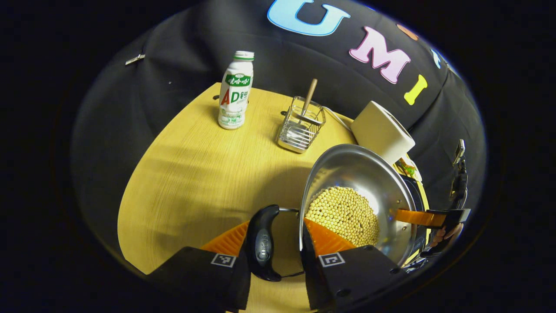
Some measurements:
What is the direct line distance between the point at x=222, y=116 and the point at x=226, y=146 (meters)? approx 0.074 meters
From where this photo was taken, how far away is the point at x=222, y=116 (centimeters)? I'd estimate 26.0 centimeters.
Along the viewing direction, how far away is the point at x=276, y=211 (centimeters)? It's roughly 11.7 centimeters from the lens.
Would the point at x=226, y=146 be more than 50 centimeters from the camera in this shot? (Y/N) N.
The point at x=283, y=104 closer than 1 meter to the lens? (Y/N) Y.
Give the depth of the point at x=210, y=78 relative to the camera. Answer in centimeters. Approximately 43.1 centimeters.
